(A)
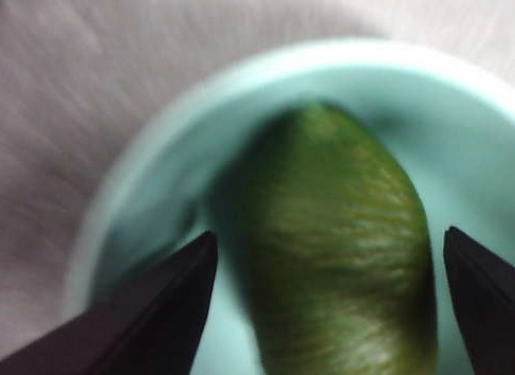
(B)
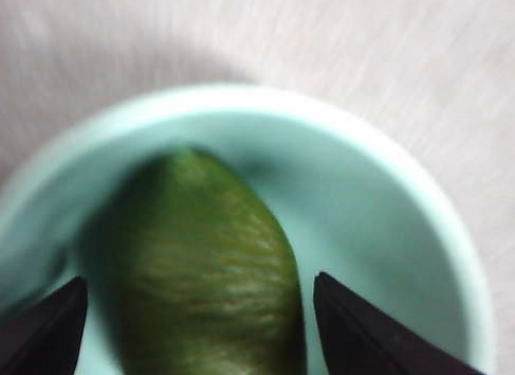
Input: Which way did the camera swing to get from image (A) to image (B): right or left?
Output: right
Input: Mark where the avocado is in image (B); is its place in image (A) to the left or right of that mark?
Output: right
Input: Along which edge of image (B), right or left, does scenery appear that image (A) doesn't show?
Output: right
